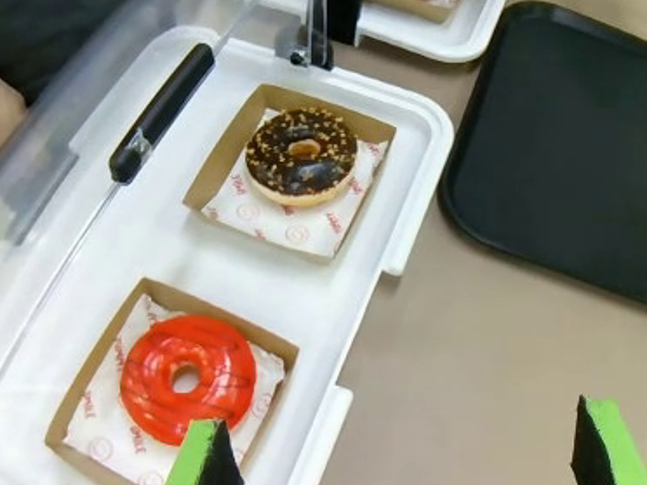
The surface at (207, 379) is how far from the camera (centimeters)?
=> 41.2 cm.
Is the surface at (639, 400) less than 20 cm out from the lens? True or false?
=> False.
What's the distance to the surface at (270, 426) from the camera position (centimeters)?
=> 42.7 cm.
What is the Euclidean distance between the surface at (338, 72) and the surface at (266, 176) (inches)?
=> 5.5 in.
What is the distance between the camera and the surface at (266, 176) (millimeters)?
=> 505 mm.
